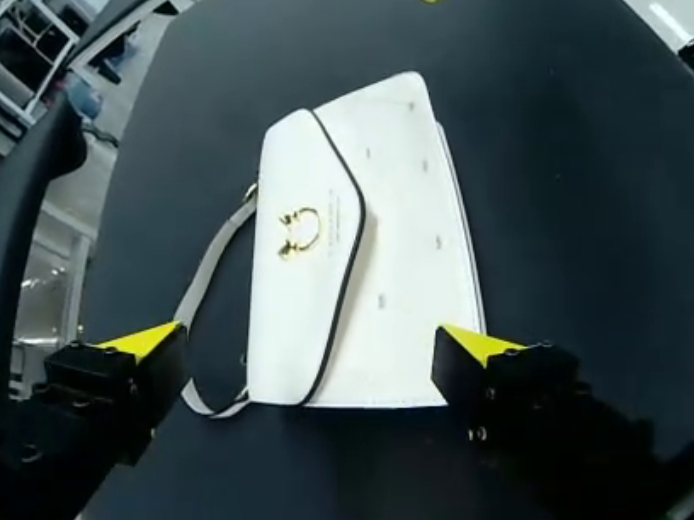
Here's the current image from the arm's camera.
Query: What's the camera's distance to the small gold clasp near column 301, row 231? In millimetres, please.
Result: 207 mm
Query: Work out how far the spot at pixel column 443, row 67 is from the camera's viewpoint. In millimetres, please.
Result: 283 mm
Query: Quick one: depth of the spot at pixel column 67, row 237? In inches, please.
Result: 57.2 in
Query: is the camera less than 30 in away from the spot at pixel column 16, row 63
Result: no
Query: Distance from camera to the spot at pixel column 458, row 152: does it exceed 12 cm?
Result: yes
